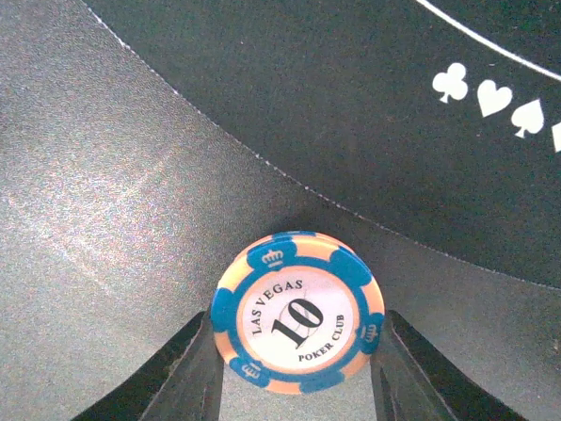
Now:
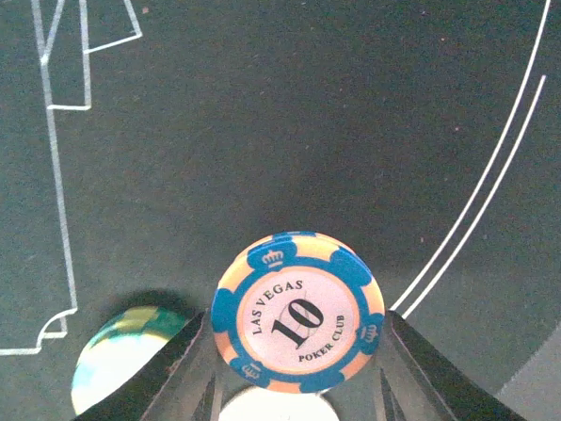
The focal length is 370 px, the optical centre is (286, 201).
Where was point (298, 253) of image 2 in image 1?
moved
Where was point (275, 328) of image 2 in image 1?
moved
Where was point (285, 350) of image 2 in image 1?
moved
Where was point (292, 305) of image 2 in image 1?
moved
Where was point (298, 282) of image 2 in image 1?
moved
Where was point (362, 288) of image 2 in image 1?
moved
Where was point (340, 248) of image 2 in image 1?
moved
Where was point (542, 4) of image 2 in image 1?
out of view
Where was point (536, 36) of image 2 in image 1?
out of view
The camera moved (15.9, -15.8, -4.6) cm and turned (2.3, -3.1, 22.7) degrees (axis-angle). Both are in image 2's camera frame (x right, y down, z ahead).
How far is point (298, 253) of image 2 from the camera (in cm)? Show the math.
Match in image 1: it moved, so can't triangulate
Depth ≈ 8.1 cm
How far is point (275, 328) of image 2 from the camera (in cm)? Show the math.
Match in image 1: it moved, so can't triangulate
Depth ≈ 8.5 cm
